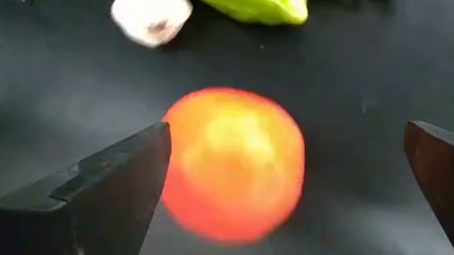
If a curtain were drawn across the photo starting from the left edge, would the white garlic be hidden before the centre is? yes
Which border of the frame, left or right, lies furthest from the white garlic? right
